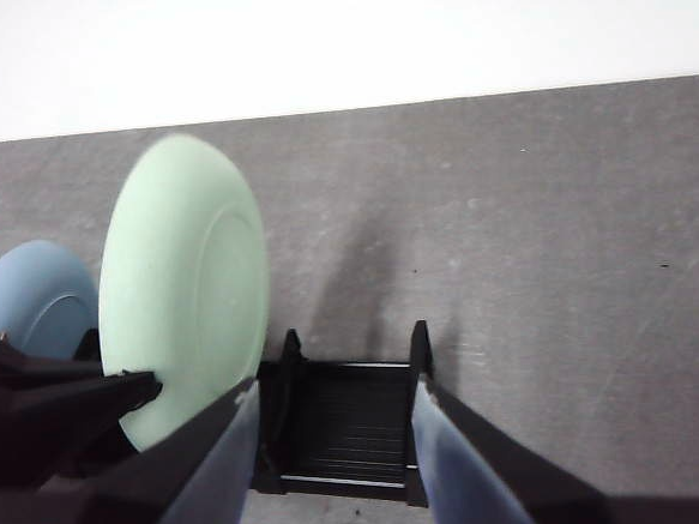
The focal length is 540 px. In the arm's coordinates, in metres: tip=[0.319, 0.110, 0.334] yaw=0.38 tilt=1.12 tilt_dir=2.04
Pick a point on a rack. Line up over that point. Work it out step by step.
Rack: at (347, 420)
Where the gripper would land: below the picture
Offset right in the picture ≈ -0.047 m
Offset up in the picture ≈ 0.166 m
Picture right, in the arm's axes = (cos(yaw), sin(yaw)) = (cos(0.38), sin(0.38)) = (0.929, 0.371)
Picture up, in the arm's axes = (-sin(yaw), cos(yaw)) = (-0.371, 0.929)
Move = offset right × picture right + offset up × picture up = -0.047 × (0.929, 0.371) + 0.166 × (-0.371, 0.929) = (-0.105, 0.137) m
New position = tip + move = (0.319, 0.110) + (-0.105, 0.137) = (0.214, 0.247) m
Distance to move = √((-0.105)² + 0.137²) = 0.173 m
Lined up to begin with (within 0.02 m)? 0.173 ≥ 0.02, so no
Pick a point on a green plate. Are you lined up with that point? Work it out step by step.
Green plate: at (186, 289)
Where the gripper would land: below the picture
Offset right in the picture ≈ -0.102 m
Offset up in the picture ≈ 0.138 m
Picture right, in the arm's axes = (cos(yaw), sin(yaw)) = (cos(0.38), sin(0.38)) = (0.929, 0.371)
Picture up, in the arm's axes = (-sin(yaw), cos(yaw)) = (-0.371, 0.929)
Move = offset right × picture right + offset up × picture up = -0.102 × (0.929, 0.371) + 0.138 × (-0.371, 0.929) = (-0.146, 0.090) m
New position = tip + move = (0.319, 0.110) + (-0.146, 0.090) = (0.173, 0.200) m
Distance to move = √((-0.146)² + 0.090²) = 0.172 m
Lined up (within 0.02 m)? 0.172 ≥ 0.02, so no
